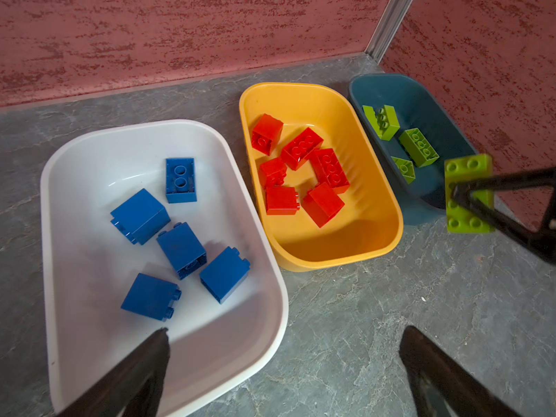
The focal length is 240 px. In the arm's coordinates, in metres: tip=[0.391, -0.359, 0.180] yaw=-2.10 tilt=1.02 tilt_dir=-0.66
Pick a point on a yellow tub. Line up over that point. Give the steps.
Yellow tub: at (333, 245)
Where the gripper would land: (252, 351)
Gap right in the image: about 0.100 m
Gap up in the image: about 0.111 m
Image right, in the arm's axes = (cos(yaw), sin(yaw)) = (cos(-2.10), sin(-2.10)) = (-0.505, -0.863)
Image up, in the arm's axes = (-sin(yaw), cos(yaw)) = (0.863, -0.505)
Move = gap right * image right + gap up * image up = 0.100 * (-0.505, -0.863) + 0.111 * (0.863, -0.505) = (0.045, -0.142) m
Target = tip + move = (0.391, -0.359) + (0.045, -0.142) = (0.436, -0.501) m
Distance to move = sqrt(0.045^2 + (-0.142)^2) = 0.149 m
Lined up before moving (within 0.02 m)? 0.149 >= 0.02, so no
